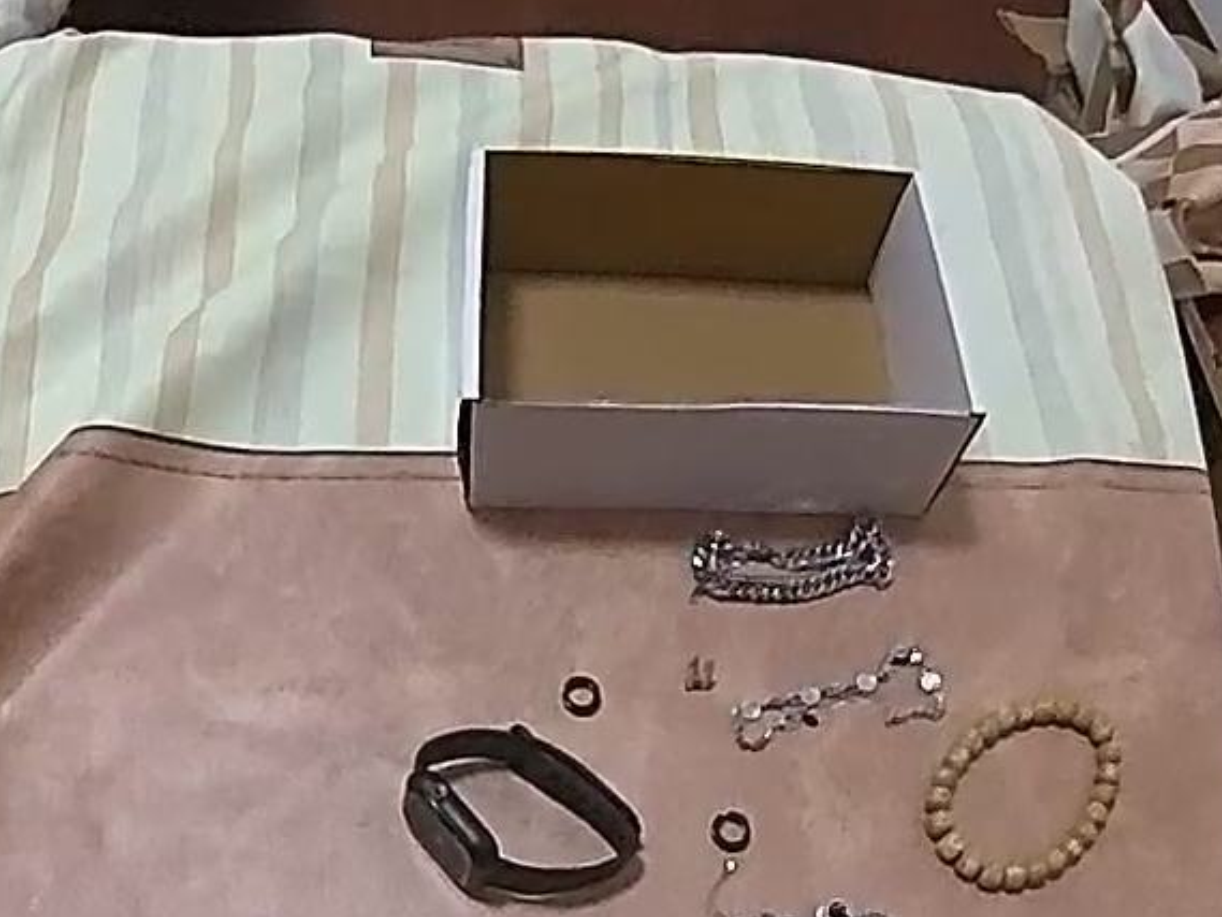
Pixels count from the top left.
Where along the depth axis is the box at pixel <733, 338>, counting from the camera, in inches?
20.9 inches

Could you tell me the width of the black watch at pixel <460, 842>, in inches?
3.0 inches

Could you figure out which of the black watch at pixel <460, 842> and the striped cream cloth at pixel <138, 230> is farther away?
the striped cream cloth

